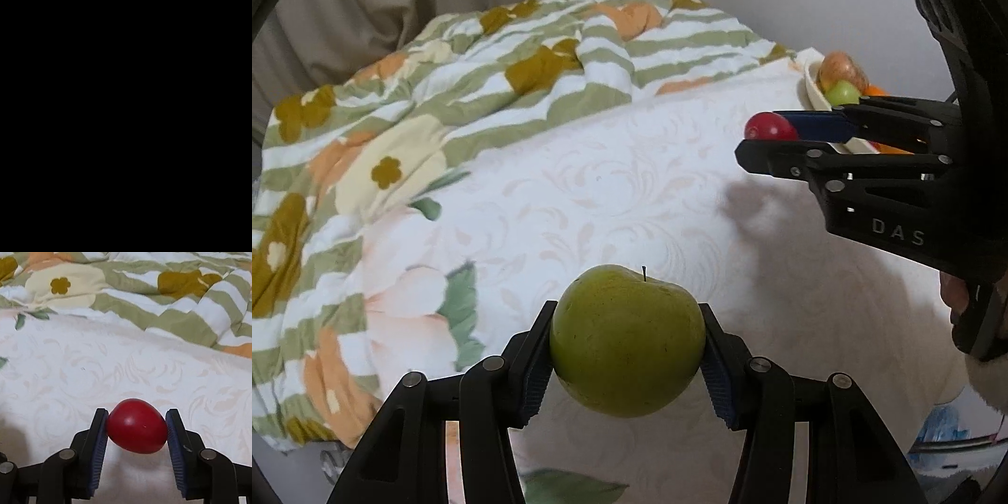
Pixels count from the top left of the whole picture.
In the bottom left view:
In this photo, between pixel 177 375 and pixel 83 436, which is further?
pixel 177 375

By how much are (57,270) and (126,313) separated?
0.301 meters

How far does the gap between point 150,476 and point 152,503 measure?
2.4cm

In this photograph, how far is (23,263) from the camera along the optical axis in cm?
66.2

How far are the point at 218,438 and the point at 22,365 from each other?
226 millimetres

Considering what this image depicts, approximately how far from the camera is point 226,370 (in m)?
0.206

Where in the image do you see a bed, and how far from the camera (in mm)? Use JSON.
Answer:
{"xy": [167, 375], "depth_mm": 207}

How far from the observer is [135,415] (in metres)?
0.108

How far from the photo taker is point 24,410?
7.65 inches

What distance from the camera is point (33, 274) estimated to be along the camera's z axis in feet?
1.947

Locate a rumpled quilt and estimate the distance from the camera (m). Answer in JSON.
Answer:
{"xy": [135, 286], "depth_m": 0.558}

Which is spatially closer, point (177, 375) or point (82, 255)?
point (177, 375)

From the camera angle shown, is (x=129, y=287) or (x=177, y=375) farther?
(x=129, y=287)

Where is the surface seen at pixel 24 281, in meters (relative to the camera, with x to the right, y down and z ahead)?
(-0.358, -0.327, 0.592)

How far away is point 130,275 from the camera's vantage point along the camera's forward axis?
581 millimetres

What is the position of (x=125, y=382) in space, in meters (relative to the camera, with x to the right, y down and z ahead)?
(-0.001, 0.004, 0.206)

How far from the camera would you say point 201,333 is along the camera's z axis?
404mm

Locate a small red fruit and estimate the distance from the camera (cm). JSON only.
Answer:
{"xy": [137, 426], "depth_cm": 10.5}

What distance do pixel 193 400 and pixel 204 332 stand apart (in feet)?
0.869

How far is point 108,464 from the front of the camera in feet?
0.543
